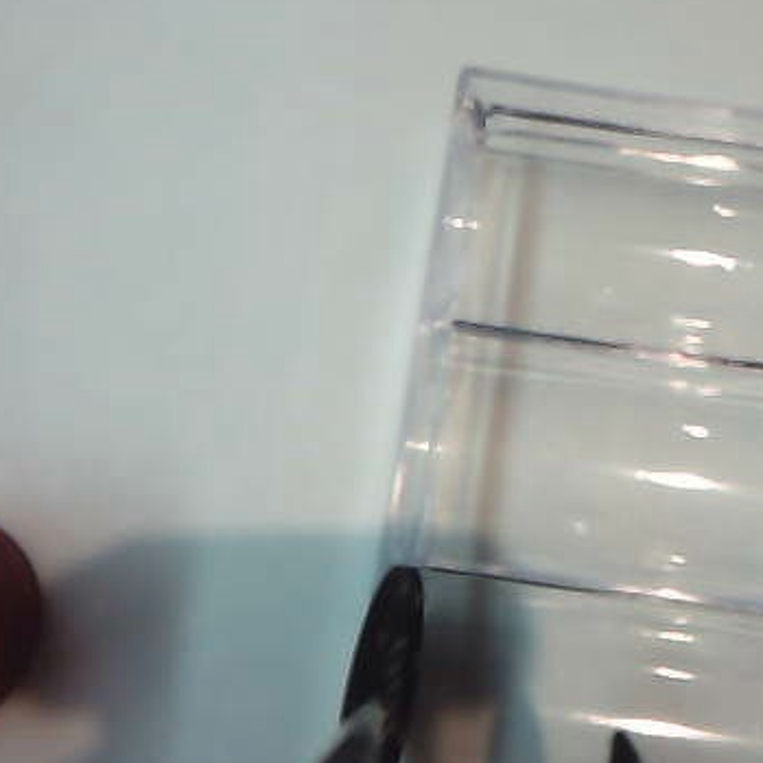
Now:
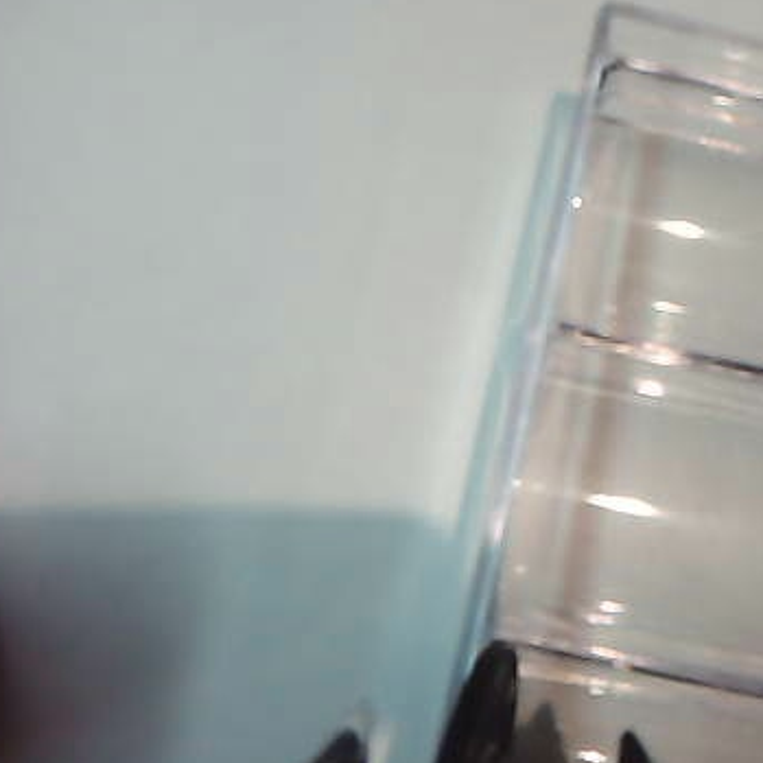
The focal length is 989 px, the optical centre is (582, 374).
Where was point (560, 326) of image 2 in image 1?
[465, 321]
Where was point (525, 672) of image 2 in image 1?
[446, 593]
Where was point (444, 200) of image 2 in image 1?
[366, 227]
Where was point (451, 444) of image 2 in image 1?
[384, 422]
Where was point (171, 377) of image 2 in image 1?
[160, 385]
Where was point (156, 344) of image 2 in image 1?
[146, 360]
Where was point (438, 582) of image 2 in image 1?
[380, 529]
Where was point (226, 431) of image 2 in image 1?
[206, 425]
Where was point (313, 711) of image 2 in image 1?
[290, 634]
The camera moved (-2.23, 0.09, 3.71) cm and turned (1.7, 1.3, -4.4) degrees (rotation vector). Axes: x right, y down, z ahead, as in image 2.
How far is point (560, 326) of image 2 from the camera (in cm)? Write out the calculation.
Match in image 1: (465, 321)
Lens distortion: small
Without the rotation = (465, 321) rotated by (-1.7, -1.3, 4.4) degrees = (446, 341)
Parallax in x = 446 − 560 = -114 px
Pixels from centre = 446 − 582 = -136 px
Depth = (focal length × move right − pixels from centre × move ahead) / parallax = (989 × (-2.23) − (-136) × 3.71) / (-114) = (-2205.47 − (-504.56)) / (-114) = -1700.91 / (-114) = 14.9 cm
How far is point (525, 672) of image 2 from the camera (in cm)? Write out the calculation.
Match in image 1: (446, 593)
Lens distortion: small
Without the rotation = (446, 593) rotated by (-1.7, -1.3, 4.4) degrees = (404, 613)
Parallax in x = 404 − 525 = -121 px
Pixels from centre = 404 − 582 = -178 px
Depth = (focal length × move right − pixels from centre × move ahead) / parallax = (989 × (-2.23) − (-178) × 3.71) / (-121) = (-2205.47 − (-660.38)) / (-121) = -1545.09 / (-121) = 12.8 cm
